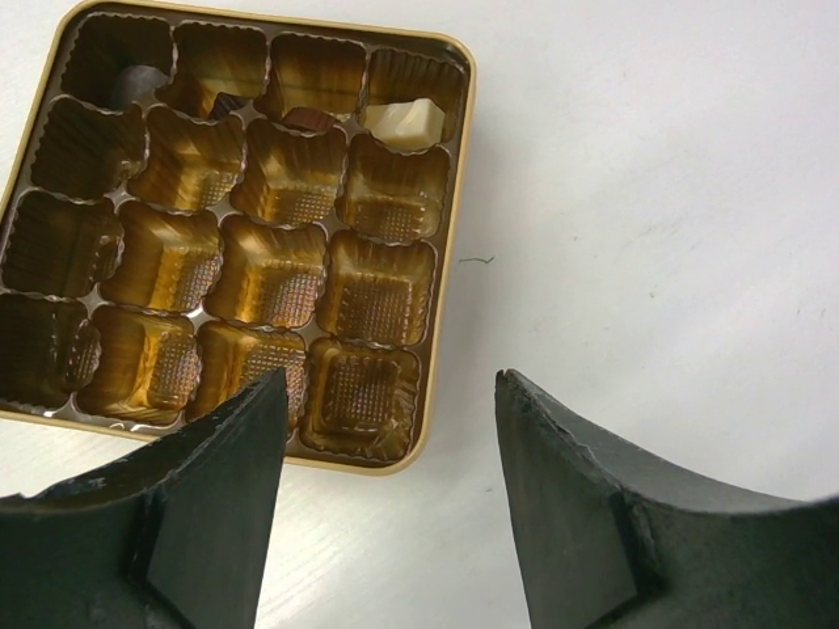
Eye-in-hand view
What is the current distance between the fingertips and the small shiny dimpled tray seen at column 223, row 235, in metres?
About 0.110 metres.
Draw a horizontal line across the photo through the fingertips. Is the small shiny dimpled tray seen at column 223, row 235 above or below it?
Above.
